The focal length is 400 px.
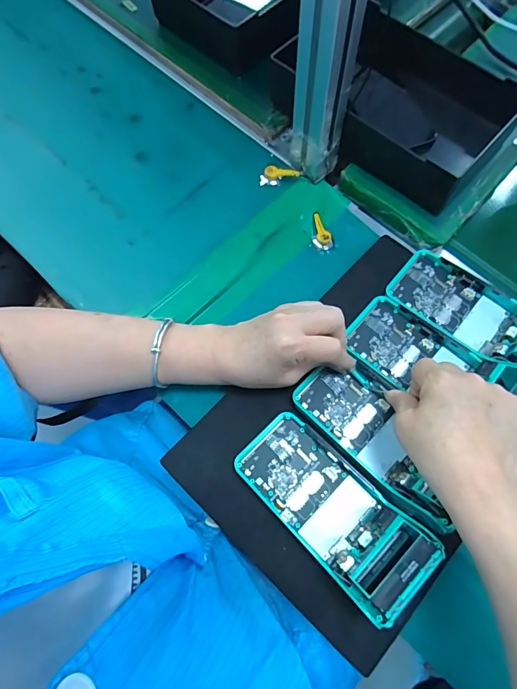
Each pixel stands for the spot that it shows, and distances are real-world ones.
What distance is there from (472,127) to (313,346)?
0.364m

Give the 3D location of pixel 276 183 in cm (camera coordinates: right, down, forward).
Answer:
(2.3, -19.3, 49.1)

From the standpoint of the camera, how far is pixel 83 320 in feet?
1.214

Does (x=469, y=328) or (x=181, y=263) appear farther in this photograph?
(x=181, y=263)

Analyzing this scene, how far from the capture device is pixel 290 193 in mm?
483

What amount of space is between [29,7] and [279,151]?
0.441 m

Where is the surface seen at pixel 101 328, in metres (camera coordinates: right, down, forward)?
(-0.140, -0.014, 0.365)

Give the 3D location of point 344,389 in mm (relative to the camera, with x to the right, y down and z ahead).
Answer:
(85, 44, 380)

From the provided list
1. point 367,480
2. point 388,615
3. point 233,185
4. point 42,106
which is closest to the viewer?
point 388,615

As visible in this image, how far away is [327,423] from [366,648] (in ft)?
0.617

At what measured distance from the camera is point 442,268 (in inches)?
16.68

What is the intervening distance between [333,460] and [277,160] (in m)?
0.366

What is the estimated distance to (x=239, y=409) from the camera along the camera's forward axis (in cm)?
38.3

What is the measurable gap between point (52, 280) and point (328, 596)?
428 millimetres

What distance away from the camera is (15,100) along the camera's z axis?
1.823 ft

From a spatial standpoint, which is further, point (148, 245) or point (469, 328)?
point (148, 245)

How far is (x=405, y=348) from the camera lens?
394 mm

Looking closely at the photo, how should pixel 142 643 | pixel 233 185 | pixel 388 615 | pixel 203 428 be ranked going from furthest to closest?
1. pixel 233 185
2. pixel 203 428
3. pixel 388 615
4. pixel 142 643

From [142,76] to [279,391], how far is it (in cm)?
46.7

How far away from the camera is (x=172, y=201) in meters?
0.479

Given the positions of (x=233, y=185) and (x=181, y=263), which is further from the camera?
(x=233, y=185)

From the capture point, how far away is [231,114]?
52.5 cm

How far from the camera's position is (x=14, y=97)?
1.833 ft
